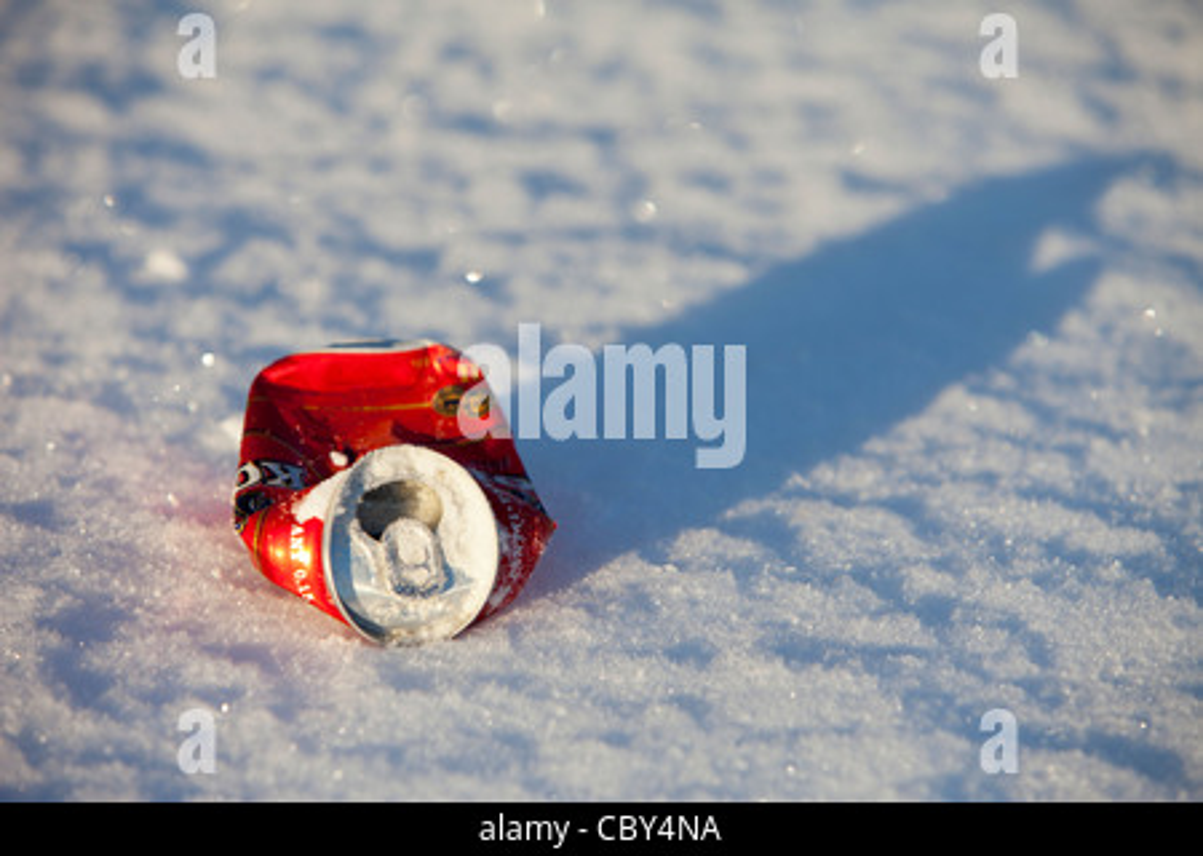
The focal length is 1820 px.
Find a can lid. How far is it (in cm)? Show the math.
Position in the image: (410, 547)
Edges: (402, 445), (418, 640)
Span in the image = √((418 - 402)² + (640 - 445)²) = 196 px
Real span ≈ 5.3 cm
Distance = focal length × real span / span in the image = 1820 × 5.3 / 196 = 49.2 cm
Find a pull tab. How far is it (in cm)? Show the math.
Position in the image: (413, 560)
Edges: (396, 520), (423, 595)
Span in the image = √((423 - 396)² + (595 - 520)²) = 80 px
Real span ≈ 2.1 cm
Distance = focal length × real span / span in the image = 1820 × 2.1 / 80 = 47.8 cm
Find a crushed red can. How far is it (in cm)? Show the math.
Position in the image: (386, 490)
Edges: (257, 375), (511, 600)
Span in the image = √((511 - 257)² + (600 - 375)²) = 339 px
Real span ≈ 9.3 cm
Distance = focal length × real span / span in the image = 1820 × 9.3 / 339 = 49.9 cm
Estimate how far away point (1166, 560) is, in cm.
54.7
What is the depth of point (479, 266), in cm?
67.0
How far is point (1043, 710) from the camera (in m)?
0.485
